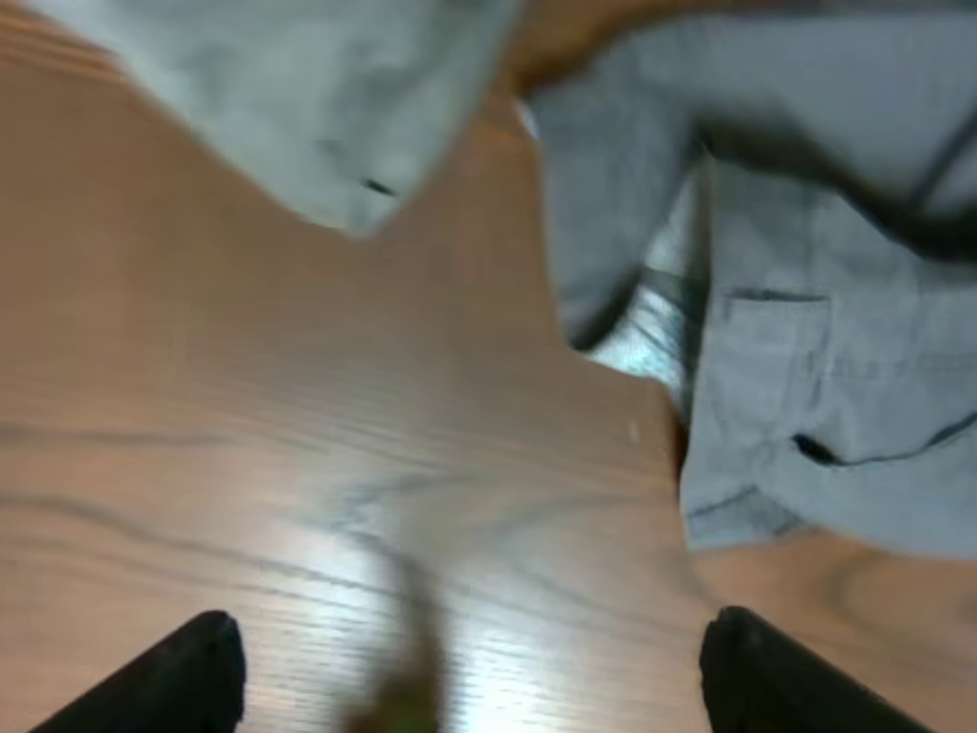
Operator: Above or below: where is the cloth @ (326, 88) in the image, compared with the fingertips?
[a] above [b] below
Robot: [a]
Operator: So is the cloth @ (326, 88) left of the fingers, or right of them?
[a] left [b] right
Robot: [a]
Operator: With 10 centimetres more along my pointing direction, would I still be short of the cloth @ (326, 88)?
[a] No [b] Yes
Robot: [b]
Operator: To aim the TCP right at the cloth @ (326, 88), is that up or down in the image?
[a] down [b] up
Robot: [b]
